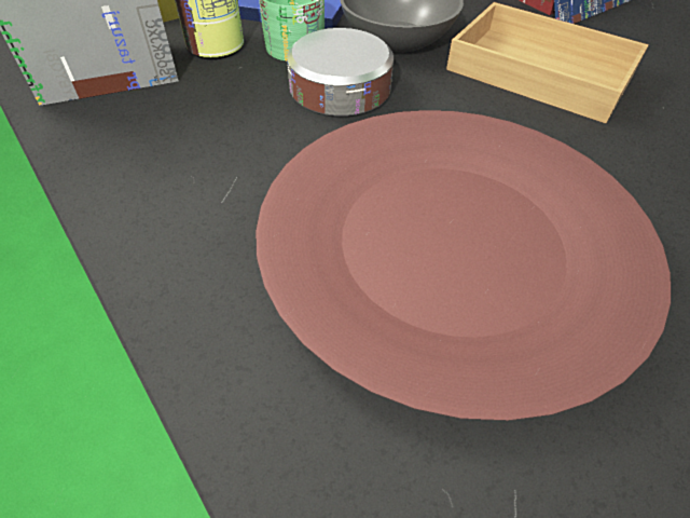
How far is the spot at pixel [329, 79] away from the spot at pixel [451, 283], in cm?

18.5

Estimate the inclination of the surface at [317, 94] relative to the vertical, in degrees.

0

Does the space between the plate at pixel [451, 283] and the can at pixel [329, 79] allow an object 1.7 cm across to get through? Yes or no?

Yes.

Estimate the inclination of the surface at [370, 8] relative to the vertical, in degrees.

40

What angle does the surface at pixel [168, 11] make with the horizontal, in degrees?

90

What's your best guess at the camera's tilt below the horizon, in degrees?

50

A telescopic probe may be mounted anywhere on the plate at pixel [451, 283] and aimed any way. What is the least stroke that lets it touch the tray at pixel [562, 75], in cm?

6.9

